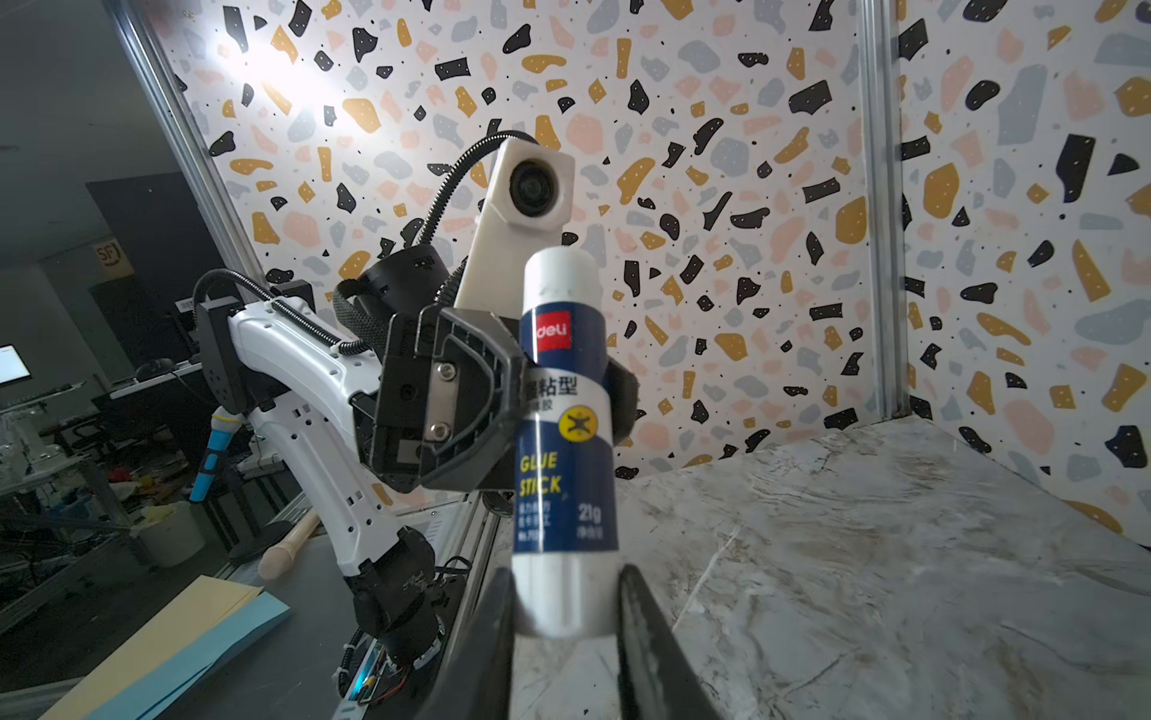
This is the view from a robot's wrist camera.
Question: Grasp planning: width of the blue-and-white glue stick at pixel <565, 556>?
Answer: It's about 0.023 metres across.

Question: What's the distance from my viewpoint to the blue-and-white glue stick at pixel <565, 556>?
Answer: The camera is 0.085 metres from the blue-and-white glue stick at pixel <565, 556>.

